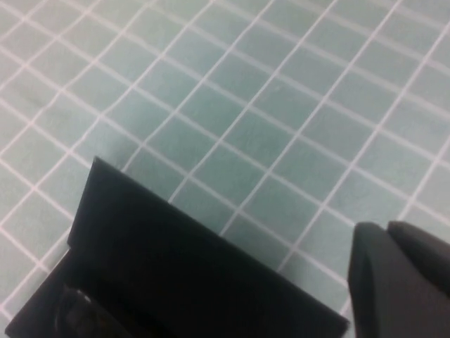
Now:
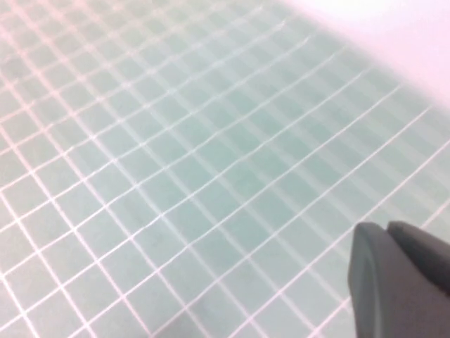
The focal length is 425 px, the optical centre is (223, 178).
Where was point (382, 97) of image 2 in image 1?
out of view
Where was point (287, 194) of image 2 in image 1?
[212, 30]
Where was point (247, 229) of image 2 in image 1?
[170, 82]
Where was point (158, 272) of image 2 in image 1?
[71, 154]
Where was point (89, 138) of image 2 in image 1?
out of view
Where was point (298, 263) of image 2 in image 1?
[236, 105]
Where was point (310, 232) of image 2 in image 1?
[245, 66]
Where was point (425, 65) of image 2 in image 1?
out of view
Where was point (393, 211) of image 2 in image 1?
[342, 18]
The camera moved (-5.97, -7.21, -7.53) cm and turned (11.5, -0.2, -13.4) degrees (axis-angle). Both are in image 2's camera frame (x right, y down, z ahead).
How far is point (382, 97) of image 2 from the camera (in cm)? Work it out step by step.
Match in image 1: out of view, so can't triangulate
Depth by eye ≈ 57.4 cm
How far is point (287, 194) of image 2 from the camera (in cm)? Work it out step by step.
Match in image 1: (212, 30)
Lens distortion: small
With the camera's turn undone = (212, 30) rotated by (-11.5, 0.2, 13.4) degrees = (237, 121)
Disparity in y = 121 - 194 = -73 px
Pixels from centre = 121 - 178 = -57 px
Depth = (focal length × move down - pixels from centre × move ahead) / disparity = (425 × (-7.21) - (-57) × (-7.53)) / (-73) = (-3064.25 - 429.21) / (-73) = -3493.46 / (-73) = 47.9 cm
